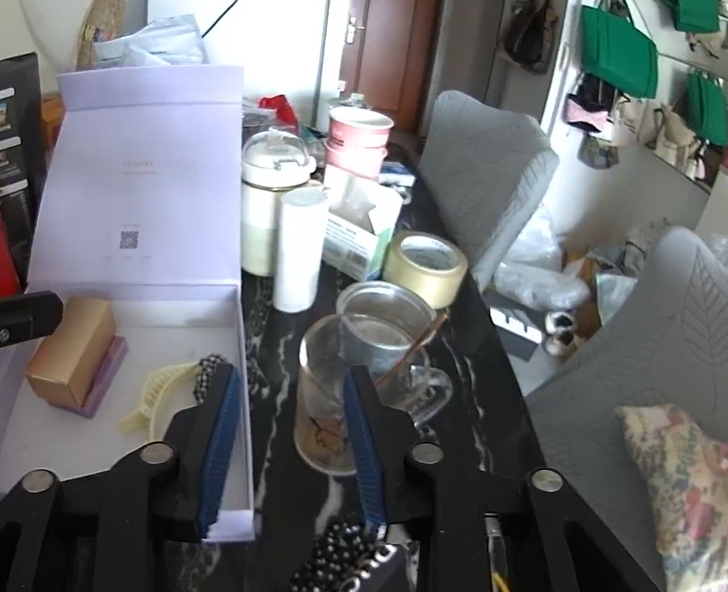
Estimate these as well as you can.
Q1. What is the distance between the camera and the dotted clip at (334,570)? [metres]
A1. 0.226 m

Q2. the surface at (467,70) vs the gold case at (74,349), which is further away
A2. the surface at (467,70)

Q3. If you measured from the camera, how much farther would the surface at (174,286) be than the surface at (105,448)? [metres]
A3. 0.089 m

